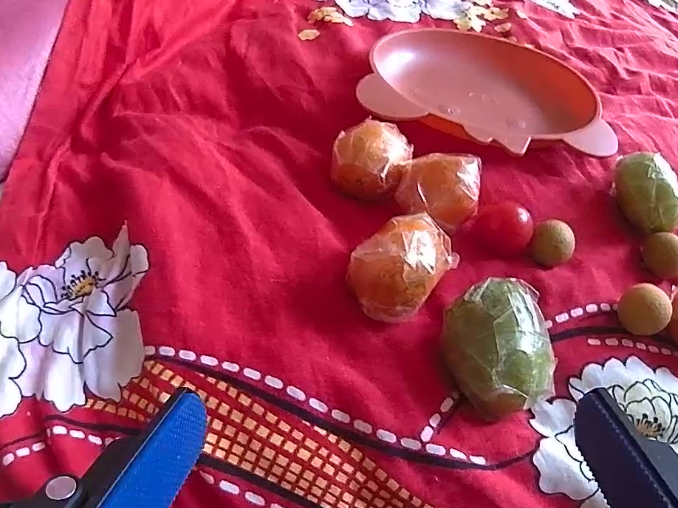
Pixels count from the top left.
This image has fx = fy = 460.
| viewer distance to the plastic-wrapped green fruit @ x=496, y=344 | 6.2 inches |
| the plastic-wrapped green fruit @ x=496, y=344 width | 1.6 inches |
